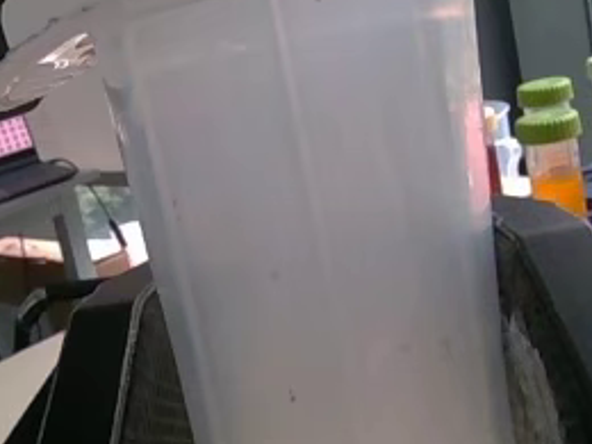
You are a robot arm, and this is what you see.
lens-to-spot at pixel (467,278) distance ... 79 millimetres.
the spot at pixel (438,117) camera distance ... 76 millimetres.
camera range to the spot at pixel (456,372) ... 80 millimetres.
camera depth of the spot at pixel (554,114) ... 500 millimetres.
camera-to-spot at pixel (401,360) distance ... 78 millimetres.
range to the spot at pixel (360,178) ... 75 millimetres.
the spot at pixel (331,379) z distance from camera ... 78 millimetres.
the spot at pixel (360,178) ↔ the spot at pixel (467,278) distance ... 14 millimetres.
